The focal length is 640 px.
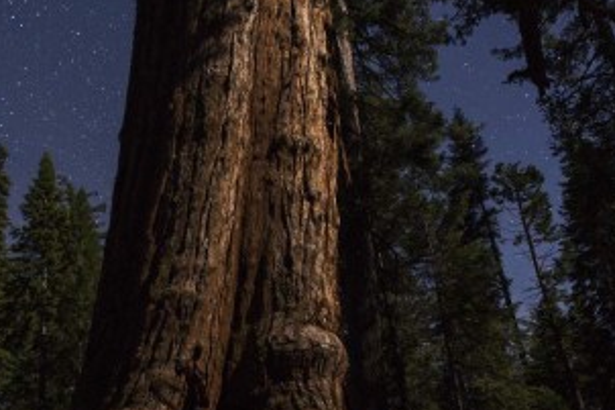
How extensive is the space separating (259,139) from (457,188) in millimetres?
23353

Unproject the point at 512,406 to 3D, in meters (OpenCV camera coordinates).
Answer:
(6.94, 6.92, 22.14)

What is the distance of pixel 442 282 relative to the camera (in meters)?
20.6

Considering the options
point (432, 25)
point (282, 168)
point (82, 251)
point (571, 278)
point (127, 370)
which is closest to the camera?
point (127, 370)

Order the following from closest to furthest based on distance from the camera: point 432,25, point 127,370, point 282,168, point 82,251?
point 127,370 → point 282,168 → point 432,25 → point 82,251

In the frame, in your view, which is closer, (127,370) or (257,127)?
(127,370)

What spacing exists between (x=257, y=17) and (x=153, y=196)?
5.22ft

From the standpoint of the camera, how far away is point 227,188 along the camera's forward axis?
413 cm

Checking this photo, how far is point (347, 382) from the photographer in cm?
405

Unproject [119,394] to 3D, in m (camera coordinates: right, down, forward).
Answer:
(-1.07, 1.07, 3.51)

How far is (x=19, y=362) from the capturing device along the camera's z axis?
24542 mm

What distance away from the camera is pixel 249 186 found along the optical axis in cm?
430

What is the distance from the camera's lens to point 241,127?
14.3 ft

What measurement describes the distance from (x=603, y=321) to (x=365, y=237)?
15.3 m

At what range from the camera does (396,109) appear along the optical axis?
46.1 ft

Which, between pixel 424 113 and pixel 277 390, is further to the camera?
pixel 424 113

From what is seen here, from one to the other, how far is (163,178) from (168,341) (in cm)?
110

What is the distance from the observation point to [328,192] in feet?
14.7

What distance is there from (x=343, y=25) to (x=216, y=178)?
247 cm

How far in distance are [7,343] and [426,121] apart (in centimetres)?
1898

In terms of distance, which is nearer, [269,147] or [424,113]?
[269,147]

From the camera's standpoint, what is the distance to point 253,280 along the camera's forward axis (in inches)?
158

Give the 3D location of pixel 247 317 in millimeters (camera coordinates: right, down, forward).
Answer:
(-379, 697, 3912)
